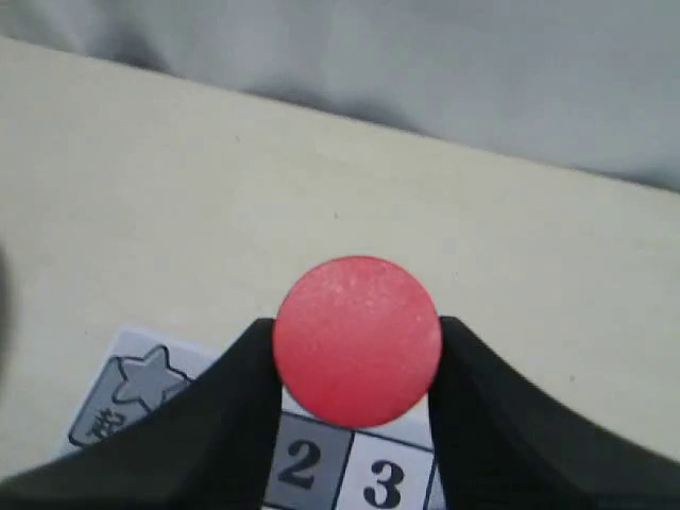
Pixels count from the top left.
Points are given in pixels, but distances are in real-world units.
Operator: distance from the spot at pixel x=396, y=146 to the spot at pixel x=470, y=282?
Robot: Around 4.7 inches
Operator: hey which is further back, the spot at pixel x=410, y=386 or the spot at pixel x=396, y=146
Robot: The spot at pixel x=396, y=146
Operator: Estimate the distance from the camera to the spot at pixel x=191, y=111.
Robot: Around 15.8 inches
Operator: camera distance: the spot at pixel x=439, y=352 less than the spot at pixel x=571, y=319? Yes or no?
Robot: Yes
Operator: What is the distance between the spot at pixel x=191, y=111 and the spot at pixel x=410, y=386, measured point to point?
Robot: Around 13.7 inches
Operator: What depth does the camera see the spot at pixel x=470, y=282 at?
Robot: Around 13.5 inches
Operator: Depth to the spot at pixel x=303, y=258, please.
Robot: Around 13.5 inches
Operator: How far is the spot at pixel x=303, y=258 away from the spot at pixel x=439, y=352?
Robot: Around 9.7 inches
